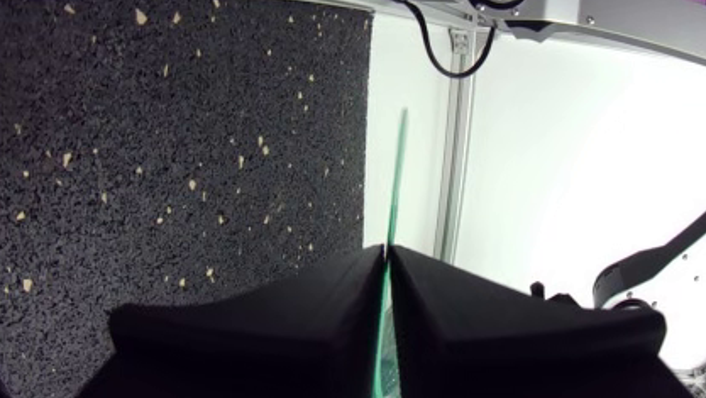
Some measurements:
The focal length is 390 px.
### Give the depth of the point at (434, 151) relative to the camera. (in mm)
Roughly 633 mm from the viewpoint.

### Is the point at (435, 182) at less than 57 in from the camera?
yes

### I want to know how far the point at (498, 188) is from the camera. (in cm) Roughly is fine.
I'd say 71 cm.

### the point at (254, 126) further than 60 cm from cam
no

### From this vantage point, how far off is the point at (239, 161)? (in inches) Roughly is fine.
The depth is 9 in.

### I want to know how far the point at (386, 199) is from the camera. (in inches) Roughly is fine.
19 in.

